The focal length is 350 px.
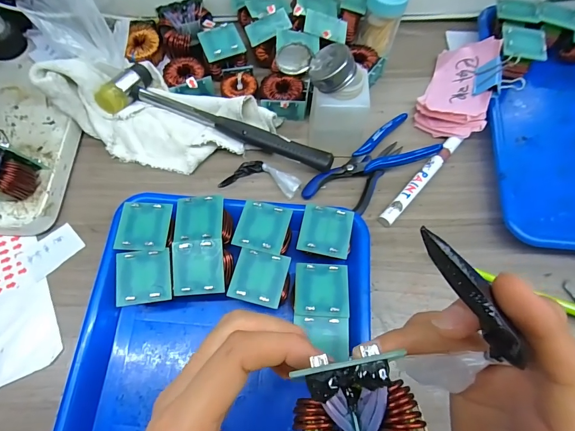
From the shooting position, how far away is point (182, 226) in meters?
0.316

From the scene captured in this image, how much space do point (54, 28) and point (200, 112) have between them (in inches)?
6.51

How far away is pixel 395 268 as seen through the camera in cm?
34.7

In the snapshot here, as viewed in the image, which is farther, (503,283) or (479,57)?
(479,57)

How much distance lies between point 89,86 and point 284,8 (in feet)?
0.774

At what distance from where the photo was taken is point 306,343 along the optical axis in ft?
0.450

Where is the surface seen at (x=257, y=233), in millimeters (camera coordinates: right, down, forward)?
(-28, 17, 311)

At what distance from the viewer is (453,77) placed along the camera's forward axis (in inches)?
17.35

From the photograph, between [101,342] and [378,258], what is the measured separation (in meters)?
0.272

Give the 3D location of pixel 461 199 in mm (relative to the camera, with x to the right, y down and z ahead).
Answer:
(191, -16, 388)

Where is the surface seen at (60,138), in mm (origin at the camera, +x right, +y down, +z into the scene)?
(-244, -82, 377)

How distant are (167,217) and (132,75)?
201mm

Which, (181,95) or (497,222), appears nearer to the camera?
(497,222)

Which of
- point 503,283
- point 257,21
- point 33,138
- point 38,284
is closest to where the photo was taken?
point 503,283

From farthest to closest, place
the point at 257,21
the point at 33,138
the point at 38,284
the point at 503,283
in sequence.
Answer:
the point at 257,21
the point at 33,138
the point at 38,284
the point at 503,283

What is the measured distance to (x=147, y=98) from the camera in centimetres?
41.1

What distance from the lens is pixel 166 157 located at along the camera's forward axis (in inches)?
15.61

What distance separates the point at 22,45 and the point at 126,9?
134 millimetres

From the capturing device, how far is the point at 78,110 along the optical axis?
384 mm

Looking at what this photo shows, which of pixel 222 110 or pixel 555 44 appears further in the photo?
pixel 555 44

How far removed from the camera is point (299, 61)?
332mm

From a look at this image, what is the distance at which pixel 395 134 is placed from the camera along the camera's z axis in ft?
1.356

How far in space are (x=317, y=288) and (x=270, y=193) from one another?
0.448 feet
